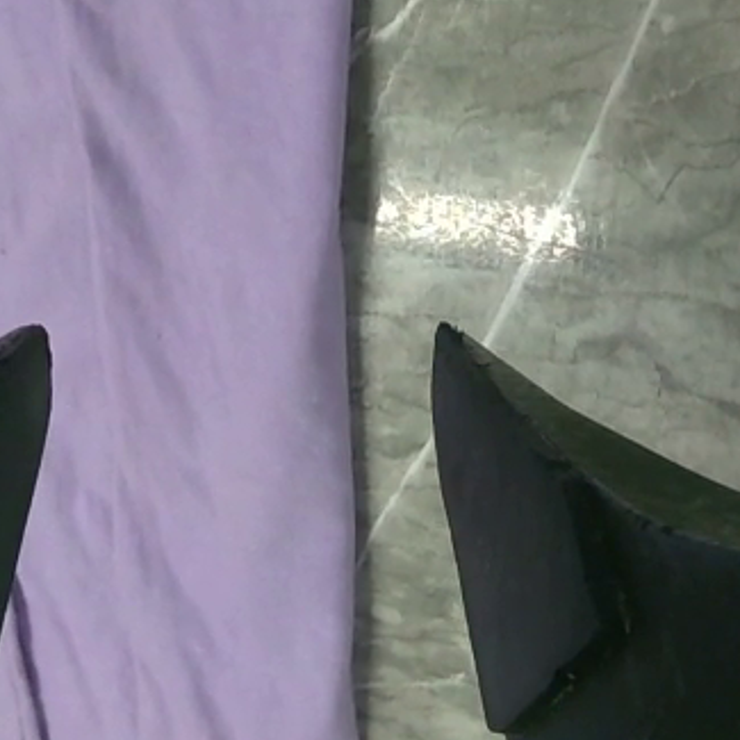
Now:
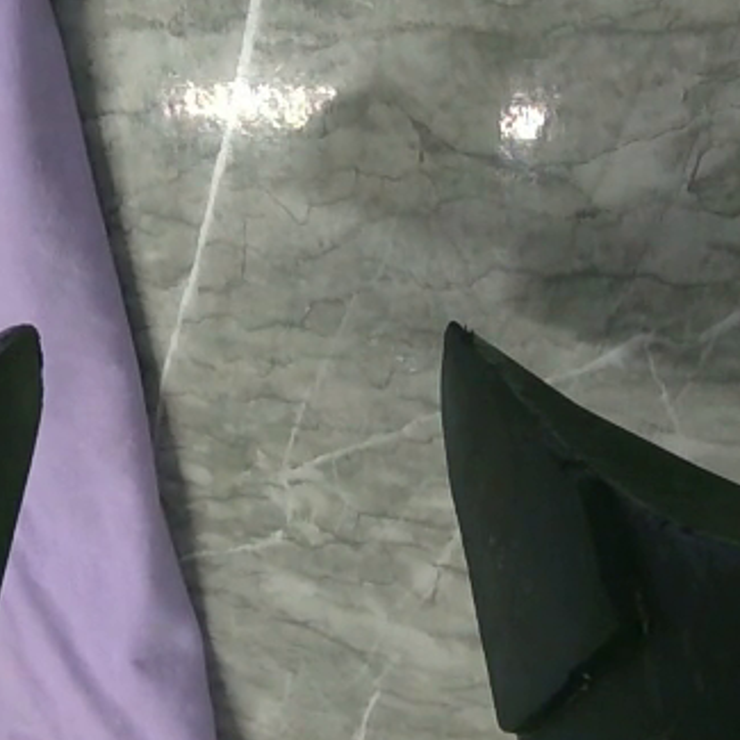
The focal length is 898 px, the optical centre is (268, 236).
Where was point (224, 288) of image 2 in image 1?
hidden
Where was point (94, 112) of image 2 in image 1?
[358, 311]
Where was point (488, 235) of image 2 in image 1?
[709, 460]
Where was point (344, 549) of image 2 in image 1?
hidden
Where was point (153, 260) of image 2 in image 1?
[387, 434]
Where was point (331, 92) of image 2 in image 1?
[586, 332]
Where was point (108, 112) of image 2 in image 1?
[371, 313]
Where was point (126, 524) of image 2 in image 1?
[320, 655]
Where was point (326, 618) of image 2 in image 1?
out of view
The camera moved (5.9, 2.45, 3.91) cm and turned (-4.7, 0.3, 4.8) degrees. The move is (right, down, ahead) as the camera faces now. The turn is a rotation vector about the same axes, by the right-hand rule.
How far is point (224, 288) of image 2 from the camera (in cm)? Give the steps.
Same point in image 1: hidden, so can't triangulate
Depth by eye ≈ 19.2 cm
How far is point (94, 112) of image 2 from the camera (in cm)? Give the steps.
Same point in image 1: (358, 311)
Lens distortion: small
Without the rotation = (358, 311) rotated by (4.7, -0.3, -4.8) degrees = (356, 230)
Parallax in x = 356 - 94 = 262 px
Pixels from centre = 356 - 268 = 88 px
Depth = (focal length · move right - pixels from centre · move ahead) / parallax = (898 · 5.9 - 88 · 3.91) / 262 = (5298.2 - 344.08) / 262 = 4954.12 / 262 = 18.9 cm
